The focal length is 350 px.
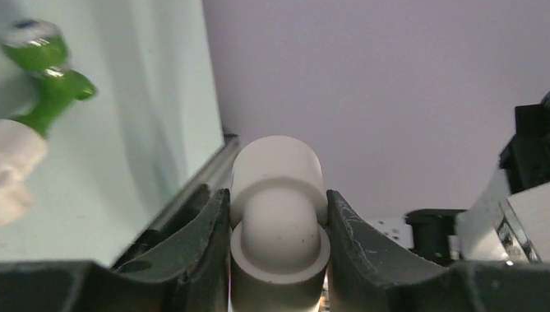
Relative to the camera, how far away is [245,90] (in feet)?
2.560

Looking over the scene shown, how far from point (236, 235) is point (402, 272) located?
6.0 centimetres

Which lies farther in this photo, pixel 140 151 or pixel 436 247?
pixel 436 247

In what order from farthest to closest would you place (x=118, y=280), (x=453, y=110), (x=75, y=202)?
(x=453, y=110), (x=75, y=202), (x=118, y=280)

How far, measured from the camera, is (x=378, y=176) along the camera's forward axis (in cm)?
80.0

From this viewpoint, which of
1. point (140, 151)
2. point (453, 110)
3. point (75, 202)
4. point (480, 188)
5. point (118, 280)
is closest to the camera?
point (118, 280)

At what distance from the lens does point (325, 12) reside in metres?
0.690

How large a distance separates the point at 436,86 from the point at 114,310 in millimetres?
761

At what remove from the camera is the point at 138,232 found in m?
0.447

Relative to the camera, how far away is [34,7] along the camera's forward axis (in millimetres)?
303

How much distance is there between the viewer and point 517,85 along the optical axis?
0.670 m

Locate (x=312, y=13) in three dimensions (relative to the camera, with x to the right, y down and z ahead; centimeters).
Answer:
(7.5, -28.2, 69.6)

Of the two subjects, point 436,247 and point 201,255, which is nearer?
point 201,255

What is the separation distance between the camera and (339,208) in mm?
118

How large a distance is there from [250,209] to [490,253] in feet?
1.304

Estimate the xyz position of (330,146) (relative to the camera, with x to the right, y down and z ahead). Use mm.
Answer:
(125, -22, 794)

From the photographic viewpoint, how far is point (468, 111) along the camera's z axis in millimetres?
706

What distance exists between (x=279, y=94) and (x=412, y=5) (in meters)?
0.313

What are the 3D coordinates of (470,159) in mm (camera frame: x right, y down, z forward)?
(423, 7, 743)

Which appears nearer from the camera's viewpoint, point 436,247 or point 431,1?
point 436,247

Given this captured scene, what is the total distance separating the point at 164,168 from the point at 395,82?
48.4 centimetres

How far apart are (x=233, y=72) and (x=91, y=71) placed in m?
0.424

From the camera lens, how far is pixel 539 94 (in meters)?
0.668
